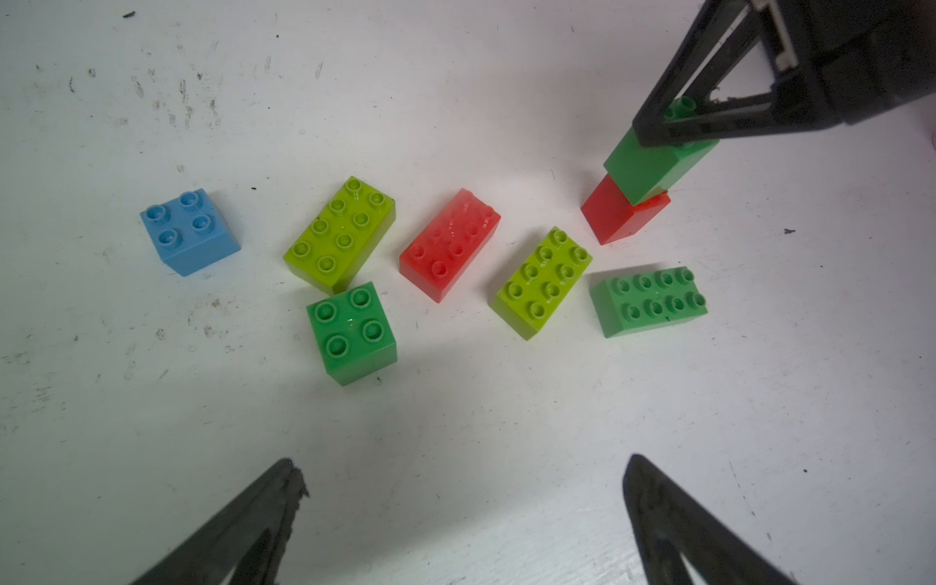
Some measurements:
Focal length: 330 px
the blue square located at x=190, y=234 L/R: left
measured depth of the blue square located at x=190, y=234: 172 mm
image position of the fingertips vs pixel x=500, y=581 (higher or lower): higher
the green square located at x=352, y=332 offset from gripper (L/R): 50 mm left
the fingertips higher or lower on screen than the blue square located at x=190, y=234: lower
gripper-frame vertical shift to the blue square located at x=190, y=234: 33 mm up
